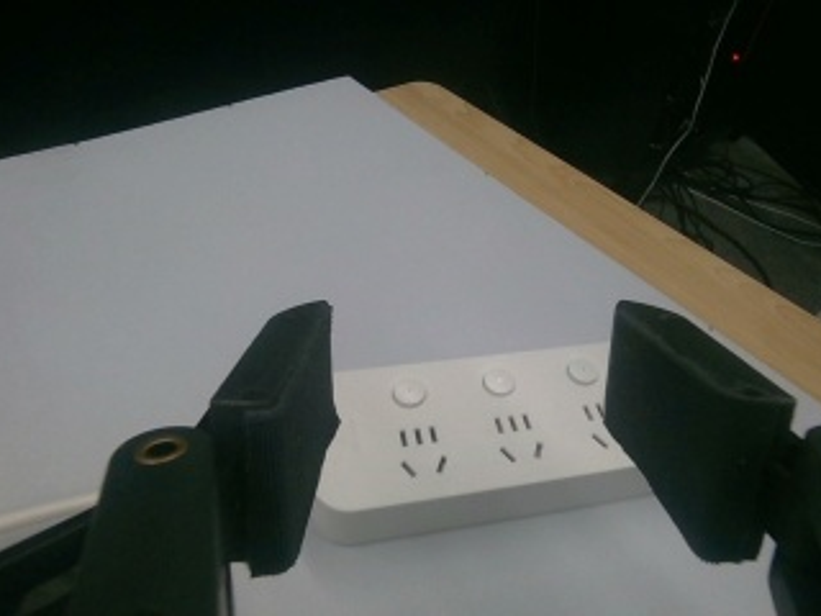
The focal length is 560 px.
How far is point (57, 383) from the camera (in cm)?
27.4
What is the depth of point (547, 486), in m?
0.23
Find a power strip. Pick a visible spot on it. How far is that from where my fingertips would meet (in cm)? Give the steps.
Where the fingertips would meet: pixel (453, 340), depth ≈ 11.2 cm
Power strip: pixel (473, 442), depth ≈ 23.3 cm
Ahead = object depth - fingertip depth = 23.3 - 11.2 = 12.1 cm
Right of the fingertips ≈ 1.8 cm
Down from the fingertips ≈ 5.0 cm
Distance = √(ahead² + right² + down²) = √(12.1² + 1.8² + 5.0²) = 13.2 cm
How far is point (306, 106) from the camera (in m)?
0.50
